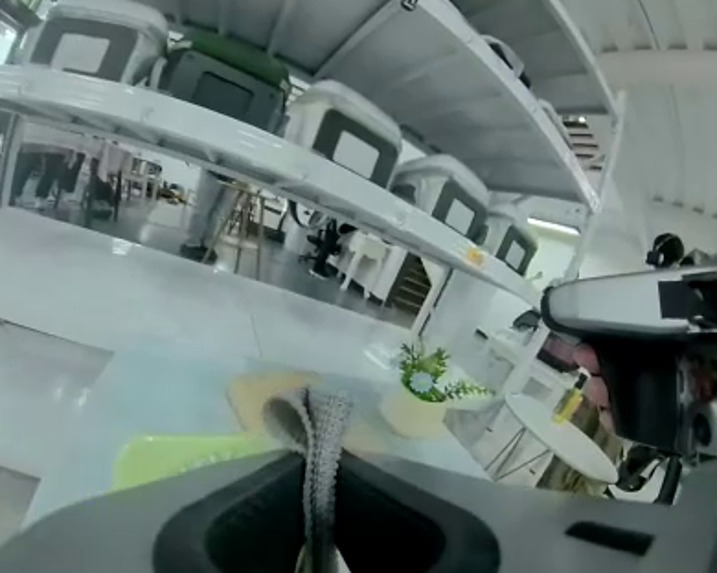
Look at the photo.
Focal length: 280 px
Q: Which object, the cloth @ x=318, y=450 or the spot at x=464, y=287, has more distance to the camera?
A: spot at x=464, y=287
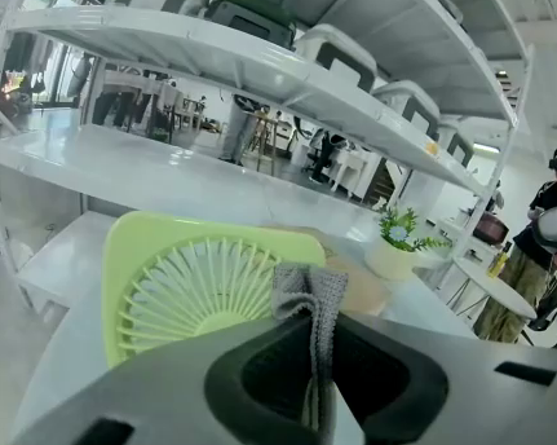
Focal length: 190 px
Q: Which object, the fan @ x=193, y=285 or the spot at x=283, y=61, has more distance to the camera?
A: spot at x=283, y=61
